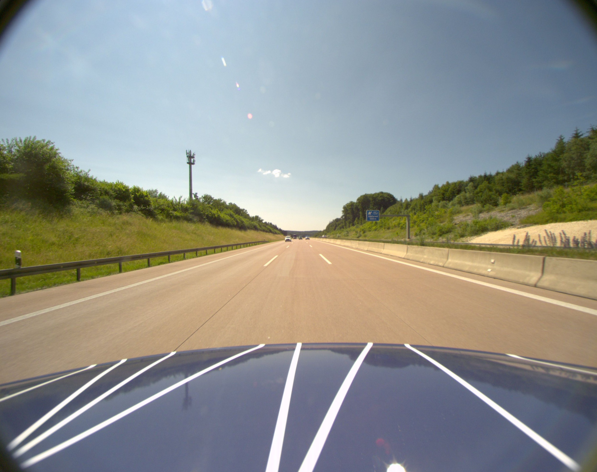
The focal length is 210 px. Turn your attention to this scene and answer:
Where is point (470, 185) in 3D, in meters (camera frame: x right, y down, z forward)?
(60.70, -18.83, 74.29)

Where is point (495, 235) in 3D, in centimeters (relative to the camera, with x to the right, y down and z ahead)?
(3140, -46, 3370)

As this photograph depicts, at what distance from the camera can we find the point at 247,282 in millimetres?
7832

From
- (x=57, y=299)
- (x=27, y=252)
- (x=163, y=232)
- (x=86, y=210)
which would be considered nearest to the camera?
(x=57, y=299)

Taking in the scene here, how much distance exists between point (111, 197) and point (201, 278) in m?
23.3

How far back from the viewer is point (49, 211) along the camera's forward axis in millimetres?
15464

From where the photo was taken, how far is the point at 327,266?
11305mm

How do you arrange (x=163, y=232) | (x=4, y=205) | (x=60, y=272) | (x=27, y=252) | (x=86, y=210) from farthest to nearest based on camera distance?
(x=163, y=232) → (x=86, y=210) → (x=4, y=205) → (x=27, y=252) → (x=60, y=272)

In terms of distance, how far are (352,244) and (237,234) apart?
3551 centimetres

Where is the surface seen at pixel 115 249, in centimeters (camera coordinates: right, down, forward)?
(-1293, 77, 1474)

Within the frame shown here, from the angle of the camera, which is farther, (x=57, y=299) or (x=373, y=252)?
(x=373, y=252)

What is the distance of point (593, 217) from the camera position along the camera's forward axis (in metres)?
25.1

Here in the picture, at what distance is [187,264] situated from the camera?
14.1 metres

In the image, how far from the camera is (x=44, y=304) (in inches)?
229

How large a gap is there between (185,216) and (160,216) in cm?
588

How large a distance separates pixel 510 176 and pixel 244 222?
8706cm

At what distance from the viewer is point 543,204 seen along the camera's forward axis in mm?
33789

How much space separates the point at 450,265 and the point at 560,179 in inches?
2803

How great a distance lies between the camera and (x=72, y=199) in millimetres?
18151

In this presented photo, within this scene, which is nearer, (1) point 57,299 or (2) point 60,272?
(1) point 57,299

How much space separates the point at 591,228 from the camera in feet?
77.0

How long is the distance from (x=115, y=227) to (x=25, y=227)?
615 cm
